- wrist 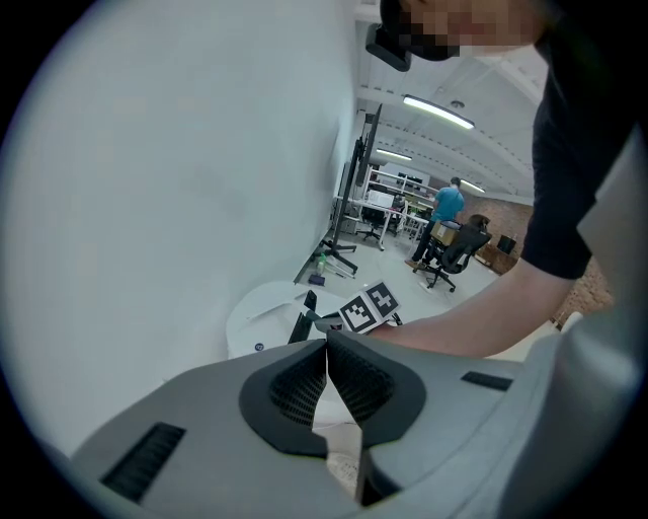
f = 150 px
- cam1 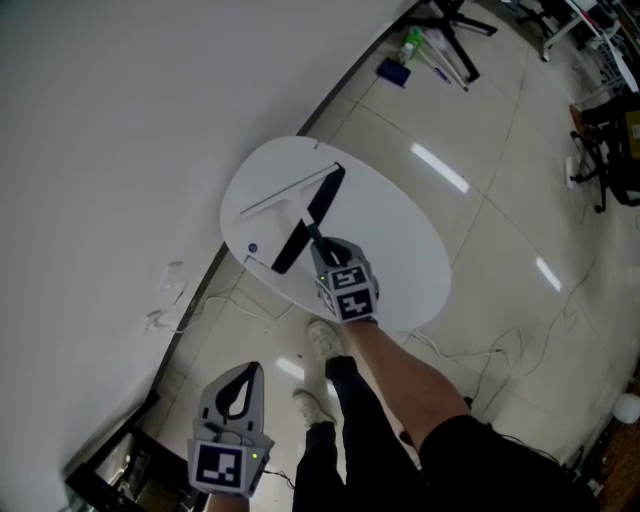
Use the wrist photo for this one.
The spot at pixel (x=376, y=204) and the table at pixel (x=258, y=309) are 243.7 centimeters apart.
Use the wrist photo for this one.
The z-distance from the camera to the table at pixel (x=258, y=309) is 43.1 centimeters.
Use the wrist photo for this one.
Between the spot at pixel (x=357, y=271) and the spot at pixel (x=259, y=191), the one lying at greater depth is the spot at pixel (x=357, y=271).
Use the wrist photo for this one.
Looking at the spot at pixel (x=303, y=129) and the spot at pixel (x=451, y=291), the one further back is the spot at pixel (x=451, y=291).
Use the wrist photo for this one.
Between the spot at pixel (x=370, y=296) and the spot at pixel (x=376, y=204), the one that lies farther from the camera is the spot at pixel (x=376, y=204).
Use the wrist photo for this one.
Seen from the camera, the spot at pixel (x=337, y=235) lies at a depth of 181.5 centimeters.
